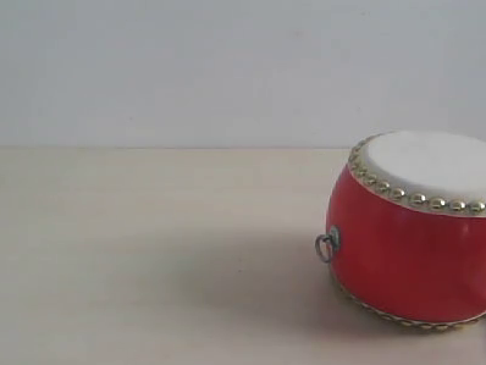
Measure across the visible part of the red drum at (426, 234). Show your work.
Actual span ≈ 14.3 cm
Opposite edges: (398, 321), (460, 135)
Span in the image = sqrt((460 - 398)^2 + (321 - 135)^2) = 196 px
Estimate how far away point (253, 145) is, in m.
0.691
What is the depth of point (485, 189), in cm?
37.3
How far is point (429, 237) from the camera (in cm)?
37.4
